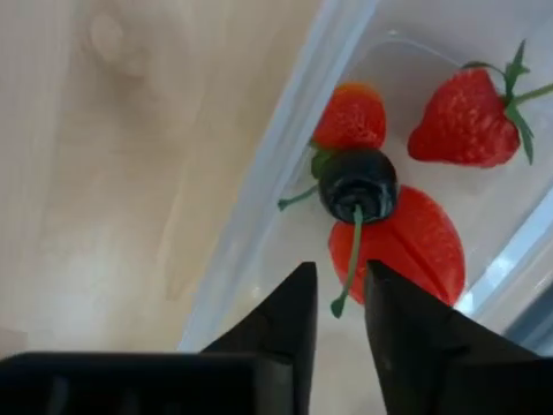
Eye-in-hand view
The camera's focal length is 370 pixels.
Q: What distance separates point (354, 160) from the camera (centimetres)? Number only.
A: 11.5
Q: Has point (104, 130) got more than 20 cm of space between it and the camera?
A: No.
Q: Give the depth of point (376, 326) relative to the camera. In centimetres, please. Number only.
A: 7.2
